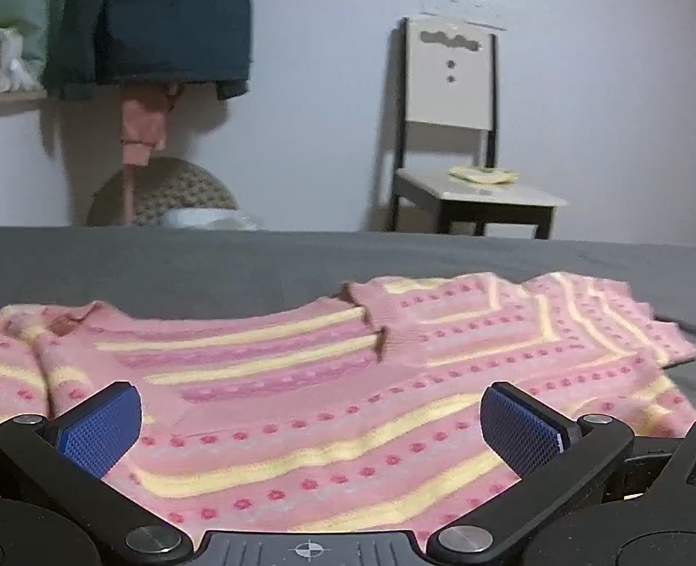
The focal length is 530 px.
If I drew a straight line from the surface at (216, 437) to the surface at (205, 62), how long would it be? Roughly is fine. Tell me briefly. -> approx 1.35 metres
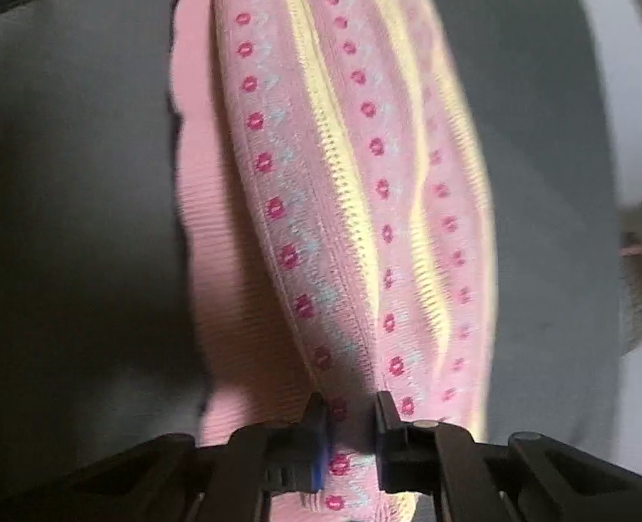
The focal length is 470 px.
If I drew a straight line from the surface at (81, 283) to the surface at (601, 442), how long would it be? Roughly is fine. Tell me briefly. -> approx 0.60 metres
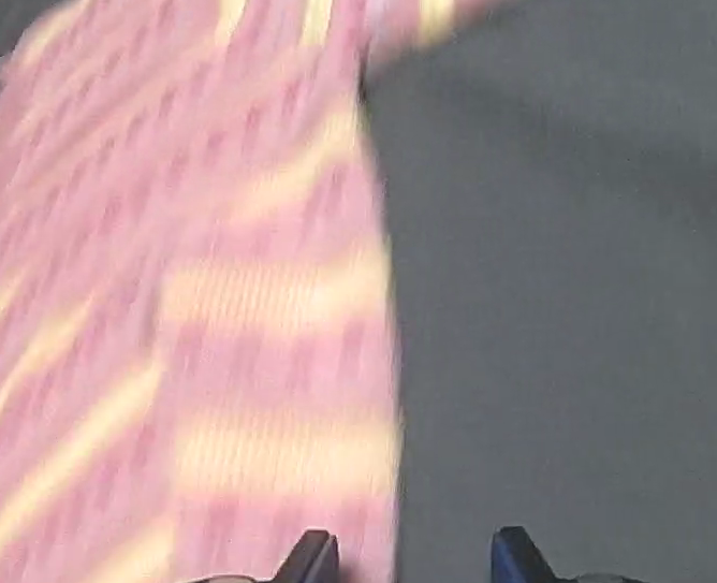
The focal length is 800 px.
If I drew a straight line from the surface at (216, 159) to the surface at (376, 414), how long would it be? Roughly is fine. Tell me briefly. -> approx 0.11 metres
